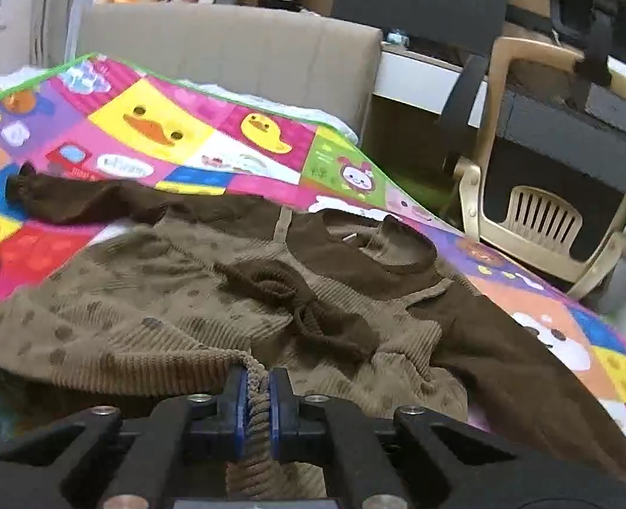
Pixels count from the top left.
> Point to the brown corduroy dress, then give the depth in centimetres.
x=190, y=311, 29.1 cm
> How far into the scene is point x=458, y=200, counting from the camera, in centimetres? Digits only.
106.1
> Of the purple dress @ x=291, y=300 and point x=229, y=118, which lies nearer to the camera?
No purple dress visible.
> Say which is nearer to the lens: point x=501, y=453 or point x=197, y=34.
point x=501, y=453
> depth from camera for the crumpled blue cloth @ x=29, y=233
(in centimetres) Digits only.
No crumpled blue cloth in this image.
